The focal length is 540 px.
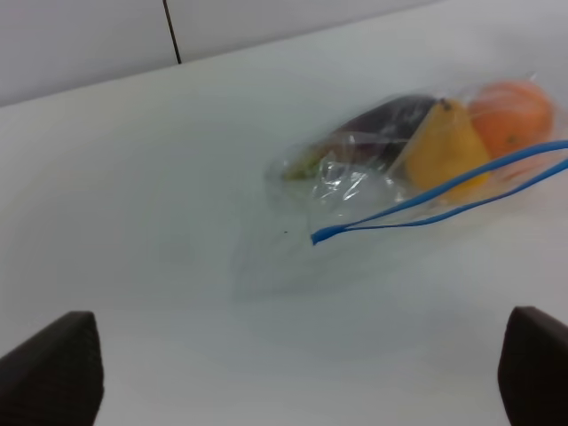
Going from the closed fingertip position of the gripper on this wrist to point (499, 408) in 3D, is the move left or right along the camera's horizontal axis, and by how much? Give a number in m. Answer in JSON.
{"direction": "right", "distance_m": 0.038}

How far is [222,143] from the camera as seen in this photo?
0.543 meters

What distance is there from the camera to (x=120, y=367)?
0.363 feet

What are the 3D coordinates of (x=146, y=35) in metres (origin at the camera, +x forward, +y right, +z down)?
(0.624, -0.163, -0.208)

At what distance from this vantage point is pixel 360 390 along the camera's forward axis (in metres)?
0.383

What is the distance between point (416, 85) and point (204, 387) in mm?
394

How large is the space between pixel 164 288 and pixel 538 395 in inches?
14.77

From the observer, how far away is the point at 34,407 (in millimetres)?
85

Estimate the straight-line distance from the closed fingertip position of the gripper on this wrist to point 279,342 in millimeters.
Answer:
289

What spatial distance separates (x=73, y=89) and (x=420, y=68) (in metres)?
0.398

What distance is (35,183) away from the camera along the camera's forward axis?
0.521m

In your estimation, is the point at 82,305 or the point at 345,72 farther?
the point at 345,72

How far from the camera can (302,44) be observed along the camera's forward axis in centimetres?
64.9

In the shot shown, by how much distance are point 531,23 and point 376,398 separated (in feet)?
1.755

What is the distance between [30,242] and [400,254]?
0.320 m

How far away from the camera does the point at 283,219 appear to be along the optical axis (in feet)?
1.561

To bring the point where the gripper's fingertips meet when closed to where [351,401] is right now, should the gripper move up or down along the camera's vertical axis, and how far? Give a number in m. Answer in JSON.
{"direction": "down", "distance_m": 0.099}

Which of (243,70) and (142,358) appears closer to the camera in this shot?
(142,358)

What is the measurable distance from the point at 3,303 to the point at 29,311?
24mm

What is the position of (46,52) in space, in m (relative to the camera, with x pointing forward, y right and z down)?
(0.600, -0.267, -0.180)

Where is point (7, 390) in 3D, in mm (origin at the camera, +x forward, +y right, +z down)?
(85, -44, 27)

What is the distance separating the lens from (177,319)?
1.379 feet

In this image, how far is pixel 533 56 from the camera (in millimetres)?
638

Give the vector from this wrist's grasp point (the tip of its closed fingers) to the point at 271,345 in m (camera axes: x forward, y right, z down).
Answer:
(0.280, -0.017, 0.067)

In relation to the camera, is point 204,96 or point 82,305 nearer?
point 82,305
